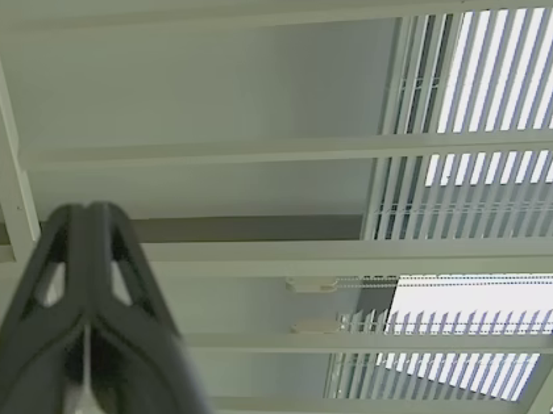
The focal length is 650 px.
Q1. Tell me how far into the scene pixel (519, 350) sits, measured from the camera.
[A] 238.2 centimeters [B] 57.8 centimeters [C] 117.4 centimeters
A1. [C]

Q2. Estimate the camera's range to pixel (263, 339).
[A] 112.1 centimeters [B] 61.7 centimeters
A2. [A]

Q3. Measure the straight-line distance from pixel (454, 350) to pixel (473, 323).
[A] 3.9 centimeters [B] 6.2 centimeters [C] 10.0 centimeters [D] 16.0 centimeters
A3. [B]

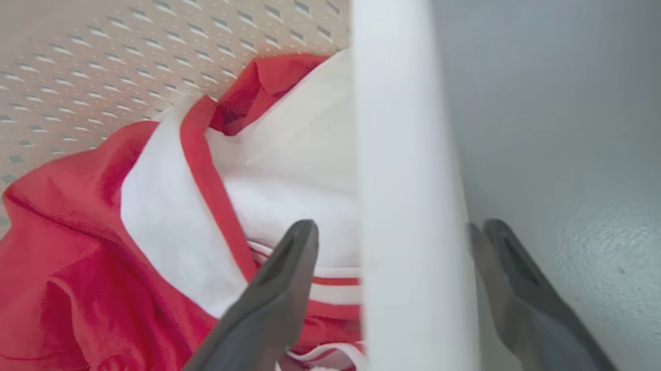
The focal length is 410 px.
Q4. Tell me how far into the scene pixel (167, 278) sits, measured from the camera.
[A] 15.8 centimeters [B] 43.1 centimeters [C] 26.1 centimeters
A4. [A]

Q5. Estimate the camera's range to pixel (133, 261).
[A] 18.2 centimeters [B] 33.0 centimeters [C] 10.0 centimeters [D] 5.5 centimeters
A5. [A]

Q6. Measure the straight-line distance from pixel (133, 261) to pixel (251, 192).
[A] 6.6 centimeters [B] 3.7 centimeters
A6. [A]

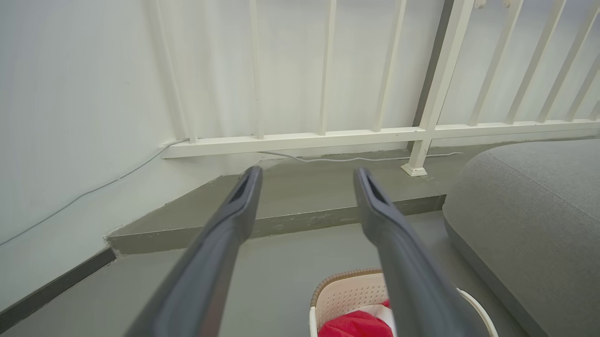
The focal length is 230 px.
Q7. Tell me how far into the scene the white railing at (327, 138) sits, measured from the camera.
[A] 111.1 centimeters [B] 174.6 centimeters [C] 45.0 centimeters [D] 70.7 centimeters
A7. [D]

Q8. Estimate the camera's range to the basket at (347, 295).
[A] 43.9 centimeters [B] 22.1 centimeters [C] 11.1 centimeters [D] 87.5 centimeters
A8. [A]

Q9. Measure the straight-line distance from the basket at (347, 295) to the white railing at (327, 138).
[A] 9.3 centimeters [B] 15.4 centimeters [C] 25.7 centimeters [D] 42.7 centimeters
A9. [D]

